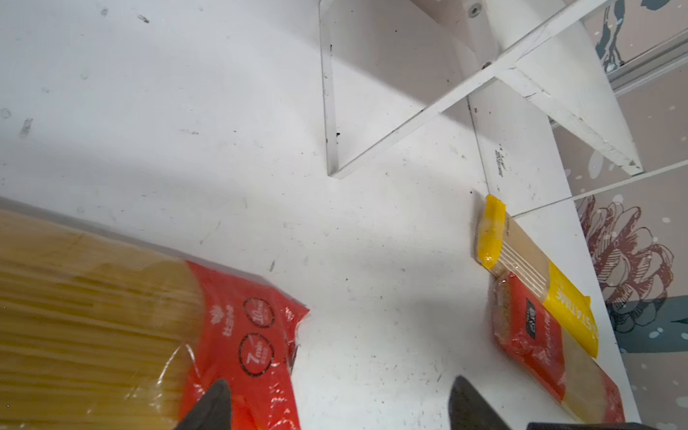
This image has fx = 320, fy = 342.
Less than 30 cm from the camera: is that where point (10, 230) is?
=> Yes
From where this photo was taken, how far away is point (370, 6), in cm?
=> Its depth is about 42.9 cm.
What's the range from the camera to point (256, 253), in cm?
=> Looks like 23.4 cm.
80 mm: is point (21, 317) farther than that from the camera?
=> Yes
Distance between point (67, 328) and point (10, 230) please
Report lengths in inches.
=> Around 2.0 in.
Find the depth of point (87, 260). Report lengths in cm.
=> 15.2 cm from the camera.
